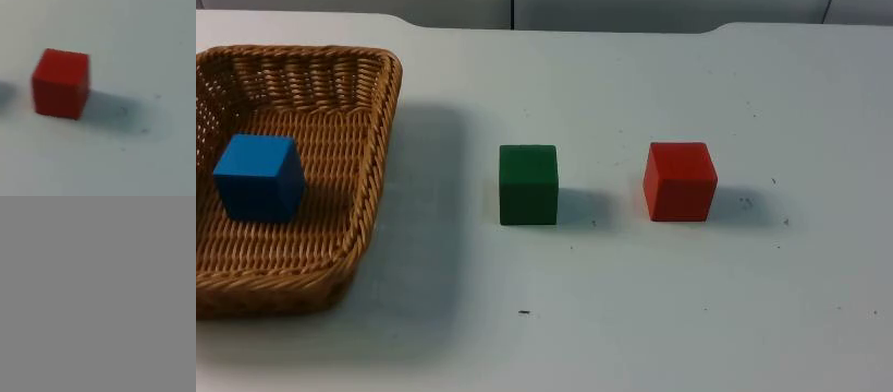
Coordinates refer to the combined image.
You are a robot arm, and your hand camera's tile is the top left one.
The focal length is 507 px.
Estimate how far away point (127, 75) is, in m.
0.588
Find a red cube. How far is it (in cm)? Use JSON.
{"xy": [60, 83], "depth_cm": 50.6}
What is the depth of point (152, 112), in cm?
54.8
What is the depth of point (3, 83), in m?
0.579
